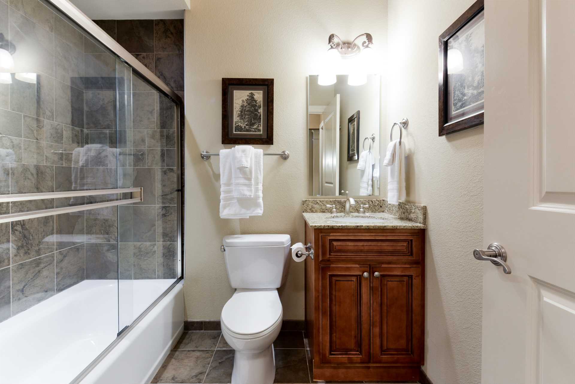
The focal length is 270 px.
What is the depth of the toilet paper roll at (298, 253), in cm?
165.5
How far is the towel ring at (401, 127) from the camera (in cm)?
172.9
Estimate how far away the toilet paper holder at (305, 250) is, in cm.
165.5
